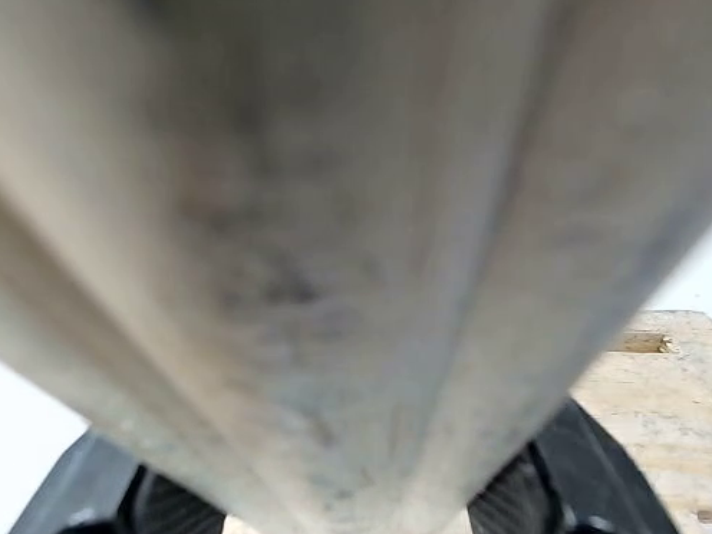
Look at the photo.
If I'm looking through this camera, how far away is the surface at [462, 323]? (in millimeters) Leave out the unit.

43

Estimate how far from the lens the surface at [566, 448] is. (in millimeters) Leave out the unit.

58

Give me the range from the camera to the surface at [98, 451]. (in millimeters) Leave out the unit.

59

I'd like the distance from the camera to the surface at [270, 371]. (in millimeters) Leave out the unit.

45

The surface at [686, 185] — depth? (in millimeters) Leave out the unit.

36

